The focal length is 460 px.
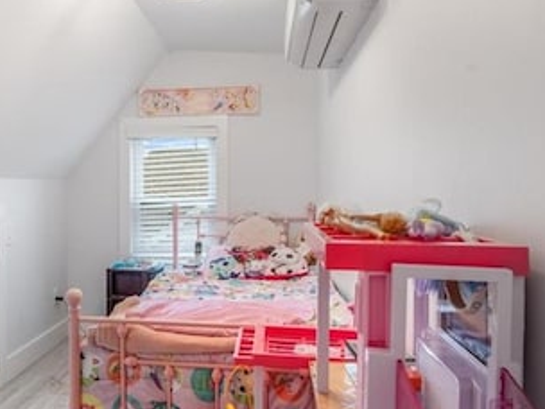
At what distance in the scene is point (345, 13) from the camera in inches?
75.1

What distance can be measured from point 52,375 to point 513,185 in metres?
3.05

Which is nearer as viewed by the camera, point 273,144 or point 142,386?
point 142,386

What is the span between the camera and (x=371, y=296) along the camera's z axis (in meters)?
0.77

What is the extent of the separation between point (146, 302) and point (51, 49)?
1439mm

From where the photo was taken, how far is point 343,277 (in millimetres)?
2536

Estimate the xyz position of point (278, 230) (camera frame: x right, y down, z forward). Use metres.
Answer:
(0.01, 0.21, 3.73)

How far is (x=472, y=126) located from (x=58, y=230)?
3469 mm

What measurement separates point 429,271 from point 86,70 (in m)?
2.67

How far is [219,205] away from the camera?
3839 millimetres

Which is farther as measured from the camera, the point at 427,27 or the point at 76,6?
the point at 76,6

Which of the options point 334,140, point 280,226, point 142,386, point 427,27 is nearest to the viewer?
point 427,27

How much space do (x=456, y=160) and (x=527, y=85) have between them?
0.31 meters

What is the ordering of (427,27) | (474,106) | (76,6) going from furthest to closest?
(76,6), (427,27), (474,106)

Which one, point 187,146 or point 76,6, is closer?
point 76,6

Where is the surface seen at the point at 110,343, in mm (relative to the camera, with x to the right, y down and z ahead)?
(-627, 533, 1682)

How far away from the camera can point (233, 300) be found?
2.46m

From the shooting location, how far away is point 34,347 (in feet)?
10.4

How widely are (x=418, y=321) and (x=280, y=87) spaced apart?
304 cm

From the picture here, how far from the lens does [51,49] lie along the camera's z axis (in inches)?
89.9

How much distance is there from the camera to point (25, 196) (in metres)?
3.13

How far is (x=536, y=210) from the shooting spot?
0.84m

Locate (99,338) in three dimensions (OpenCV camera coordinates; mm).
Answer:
(-673, 516, 1688)
